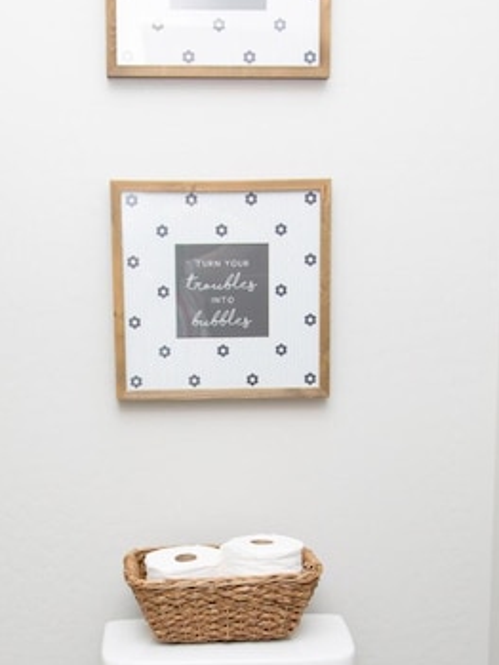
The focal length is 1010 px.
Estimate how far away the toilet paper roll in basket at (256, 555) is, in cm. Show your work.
Edge pixels: (220, 554), (303, 554)
Actual span ≈ 13.0 cm
Apparent span = 303 - 220 = 83 px
Depth = focal length · actual span / apparent span = 1010 · 13.0 / 83 = 158.2 cm
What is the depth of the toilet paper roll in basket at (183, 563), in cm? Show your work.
Edge pixels: (144, 565), (221, 560)
Actual span ≈ 12.2 cm
Apparent span = √((221 - 144)² + (565 - 560)²) = 77 px
Depth = focal length · actual span / apparent span = 1010 · 12.2 / 77 = 160.0 cm
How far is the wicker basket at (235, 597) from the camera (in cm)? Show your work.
Edge pixels: (124, 578), (321, 578)
Actual span ≈ 30.3 cm
Apparent span = 321 - 124 = 197 px
Depth = focal length · actual span / apparent span = 1010 · 30.3 / 197 = 155.3 cm
